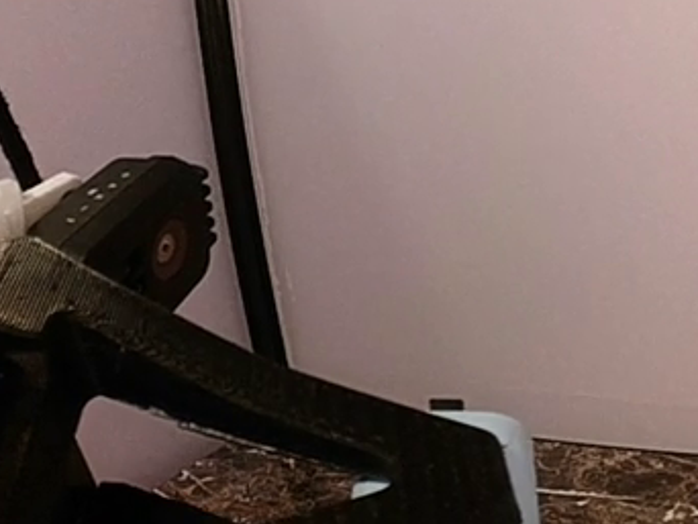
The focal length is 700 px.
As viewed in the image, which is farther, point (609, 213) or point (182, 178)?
point (609, 213)

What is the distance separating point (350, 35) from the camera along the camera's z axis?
723 millimetres

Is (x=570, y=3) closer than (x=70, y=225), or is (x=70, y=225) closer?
(x=70, y=225)

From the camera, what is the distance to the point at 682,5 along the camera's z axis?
51.5 centimetres

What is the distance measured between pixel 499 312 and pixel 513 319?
0.055 ft

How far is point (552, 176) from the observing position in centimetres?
63.0

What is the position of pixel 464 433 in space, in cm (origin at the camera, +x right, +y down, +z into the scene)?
(1.6, 2.4, 9.4)

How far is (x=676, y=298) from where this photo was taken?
0.587m

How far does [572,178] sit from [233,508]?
45.1 centimetres

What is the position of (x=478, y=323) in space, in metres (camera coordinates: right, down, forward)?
(0.135, 0.064, 0.721)

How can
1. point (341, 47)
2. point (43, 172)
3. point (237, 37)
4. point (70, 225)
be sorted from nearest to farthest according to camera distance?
1. point (70, 225)
2. point (43, 172)
3. point (341, 47)
4. point (237, 37)

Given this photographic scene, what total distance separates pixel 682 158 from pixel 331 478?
1.478 feet

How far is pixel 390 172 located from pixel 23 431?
672mm

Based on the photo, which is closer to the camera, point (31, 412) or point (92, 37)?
point (31, 412)

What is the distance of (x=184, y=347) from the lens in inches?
3.69

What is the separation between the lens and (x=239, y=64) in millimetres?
831

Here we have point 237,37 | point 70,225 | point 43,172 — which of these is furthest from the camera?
point 237,37

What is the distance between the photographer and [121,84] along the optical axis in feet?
2.418

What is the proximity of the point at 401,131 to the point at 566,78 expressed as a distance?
188 mm

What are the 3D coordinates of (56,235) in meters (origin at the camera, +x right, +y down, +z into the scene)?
(-0.064, -0.005, 0.143)

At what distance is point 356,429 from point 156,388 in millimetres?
28

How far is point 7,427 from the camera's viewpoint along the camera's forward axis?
8.2 centimetres

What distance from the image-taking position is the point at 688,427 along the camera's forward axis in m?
0.608
